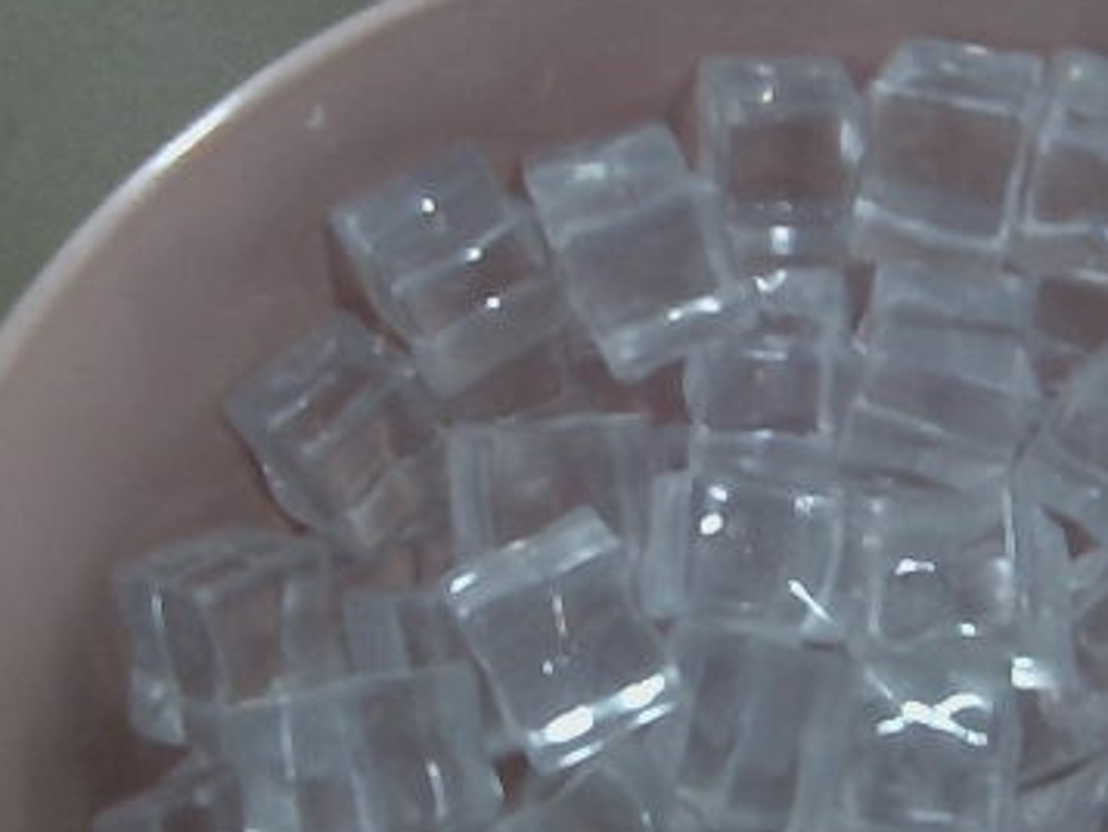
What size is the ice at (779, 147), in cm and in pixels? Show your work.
True size ≈ 2.8 cm
Endpoints: (779, 57), (779, 265)
Size in the image = 265 - 57 = 208 px
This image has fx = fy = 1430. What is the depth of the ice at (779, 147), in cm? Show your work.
Depth = focal length · true size / size in the image = 1430 · 2.8 / 208 = 19.2 cm
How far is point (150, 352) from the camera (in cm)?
17.3
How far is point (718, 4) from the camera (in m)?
0.18
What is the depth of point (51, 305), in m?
0.16
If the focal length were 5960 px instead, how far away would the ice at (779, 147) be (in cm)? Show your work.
Depth = focal length · true size / size in the image = 5960 · 2.8 / 208 = 80.2 cm
